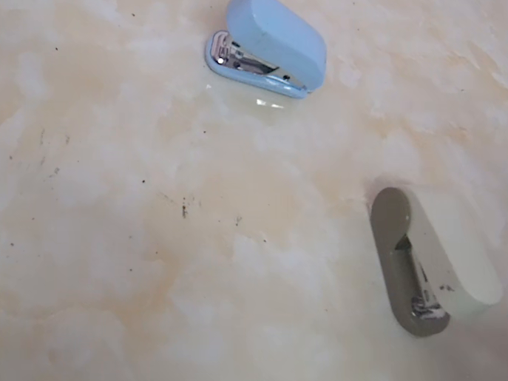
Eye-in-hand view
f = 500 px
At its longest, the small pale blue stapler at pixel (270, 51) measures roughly 56 millimetres.
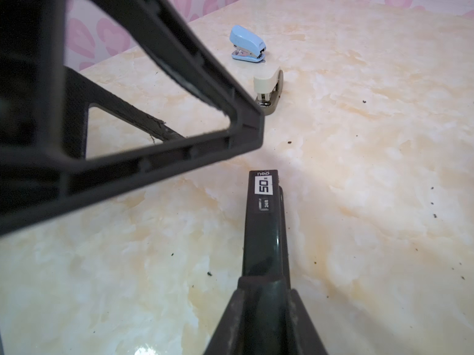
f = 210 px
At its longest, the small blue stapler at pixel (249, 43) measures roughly 58 millimetres.
